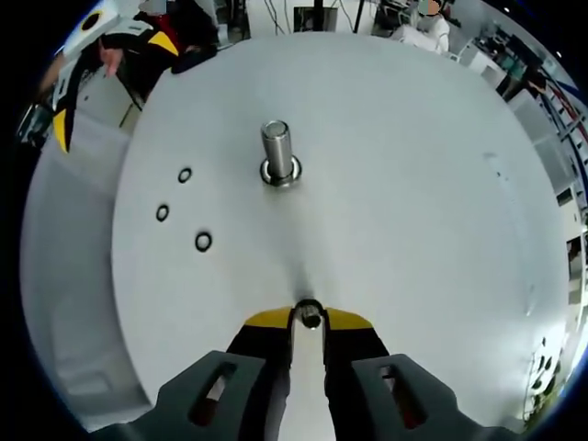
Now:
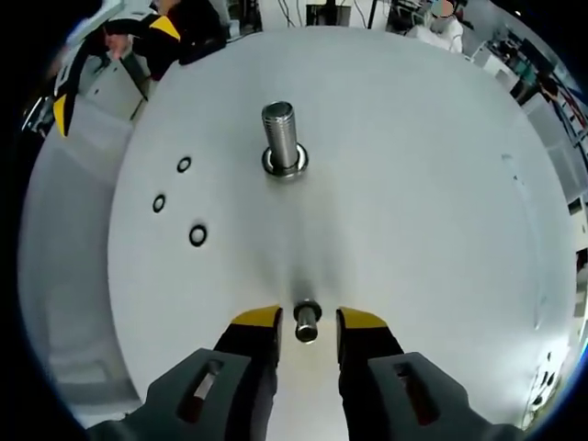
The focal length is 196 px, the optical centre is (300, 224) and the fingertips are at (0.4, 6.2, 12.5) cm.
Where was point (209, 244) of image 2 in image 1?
[214, 250]
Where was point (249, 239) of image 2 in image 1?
[251, 245]
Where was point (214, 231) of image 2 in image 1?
[218, 238]
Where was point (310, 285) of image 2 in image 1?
[308, 286]
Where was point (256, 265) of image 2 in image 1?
[259, 269]
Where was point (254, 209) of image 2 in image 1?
[254, 217]
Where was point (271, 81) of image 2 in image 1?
[264, 92]
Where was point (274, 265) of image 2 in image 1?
[274, 269]
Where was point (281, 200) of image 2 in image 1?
[278, 208]
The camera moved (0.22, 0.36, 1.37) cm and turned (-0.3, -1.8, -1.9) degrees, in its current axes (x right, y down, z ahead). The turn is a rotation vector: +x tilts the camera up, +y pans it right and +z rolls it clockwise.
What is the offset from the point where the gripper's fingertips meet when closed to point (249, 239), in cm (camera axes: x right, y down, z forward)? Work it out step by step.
Match in image 1: (251, 245)
Lens distortion: small
Corrected for the turn = (251, 245) rotated by (0.3, 1.8, 1.9) degrees = (257, 242)
Shift in x = 257 − 249 = 8 px, too small to triangulate
Depth by eye ≈ 14.3 cm
Right of the camera = (x − centre x) × depth ÷ focal length = (249 − 300) × 14.3 ÷ 196 = -3.7 cm
Down from the camera = (y − centre y) × depth ÷ focal length = (239 − 224) × 14.3 ÷ 196 = 1.1 cm
From the fingertips = (right, down, depth) − fingertips = (-3.7, 1.1, 14.3) − (0.4, 6.2, 12.5) = (-4.1, -5.1, 1.8) cm
If I closed now, would that point be between the fingertips? no
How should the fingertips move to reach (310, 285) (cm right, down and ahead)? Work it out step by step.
Match in image 1: (308, 286)
Lens distortion: small
Corrected for the turn = (308, 286) rotated by (0.3, 1.8, 1.9) degrees = (312, 285)
Shift in x = 312 − 310 = 2 px, too small to triangulate
Depth by eye ≈ 13.2 cm
Right of the camera = (x − centre x) × depth ÷ focal length = (310 − 300) × 13.2 ÷ 196 = 0.7 cm
Down from the camera = (y − centre y) × depth ÷ focal length = (285 − 224) × 13.2 ÷ 196 = 4.1 cm
From the fingertips = (right, down, depth) − fingertips = (0.7, 4.1, 13.2) − (0.4, 6.2, 12.5) = (0.3, -2.1, 0.7) cm
If I closed now, would that point be between the fingertips? no
